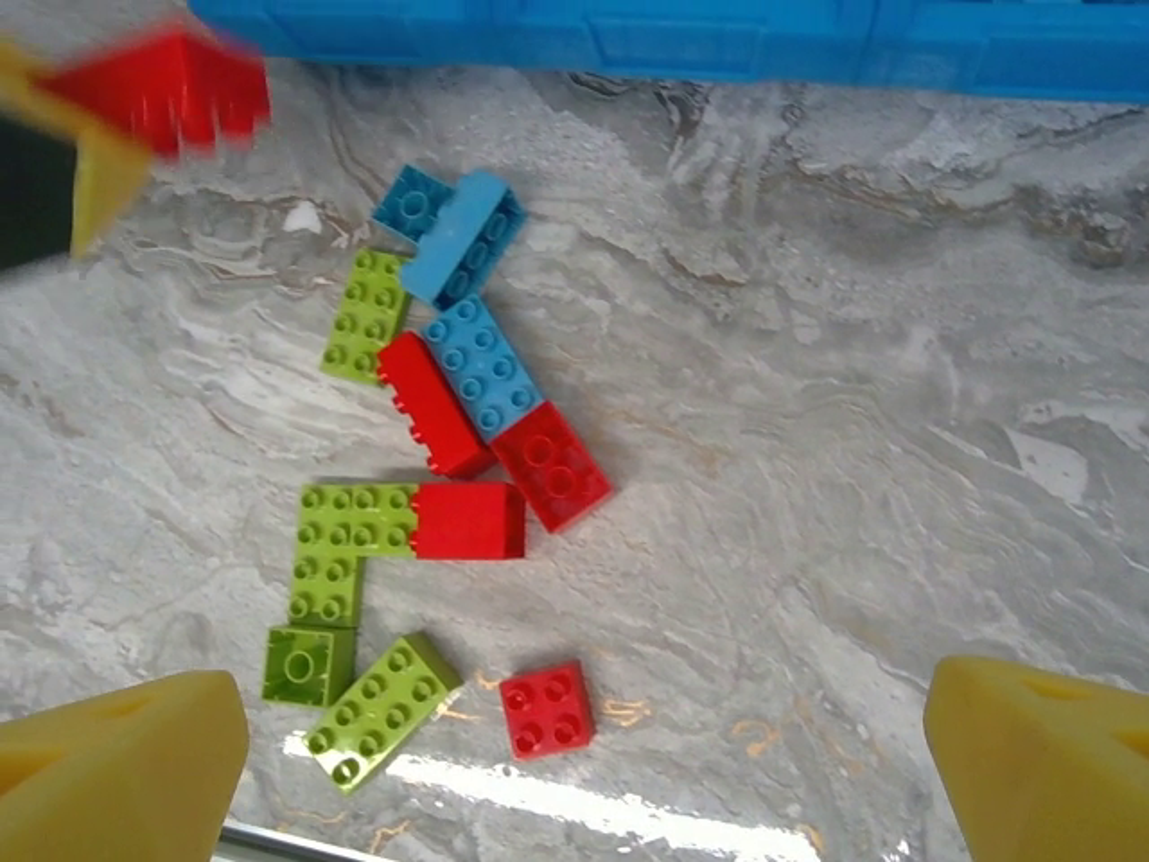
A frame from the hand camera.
To put the lime brick at (408, 683) at the light blue brick at (492, 385), which way in the frame must it move? Answer with up or down.
Up
Is the width of the lime brick at (408, 683) shorter than 5.4 centimetres? Reply YES or NO.
YES
To place the lime brick at (408, 683) at the red lego at (440, 426), would a person move it down or up in the picture?
Up
Looking at the gripper camera image, is the light blue brick at (492, 385) wider than 2.1 centimetres? Reply YES or NO.
YES
